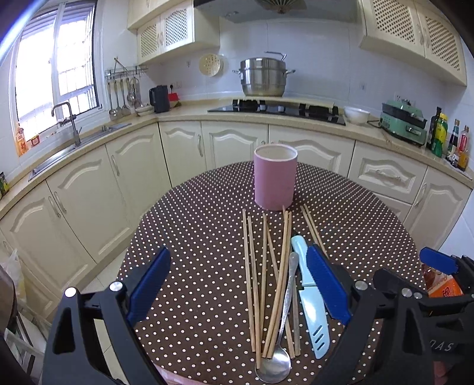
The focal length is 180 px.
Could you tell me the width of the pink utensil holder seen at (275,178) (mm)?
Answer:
78 mm
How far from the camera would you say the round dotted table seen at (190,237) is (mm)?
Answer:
310 mm
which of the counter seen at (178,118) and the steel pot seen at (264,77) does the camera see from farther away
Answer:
the counter
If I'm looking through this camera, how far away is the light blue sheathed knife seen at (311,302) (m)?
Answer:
0.191 m
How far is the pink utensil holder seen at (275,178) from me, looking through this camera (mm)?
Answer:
318 mm
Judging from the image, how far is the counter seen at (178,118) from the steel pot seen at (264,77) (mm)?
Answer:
586 mm
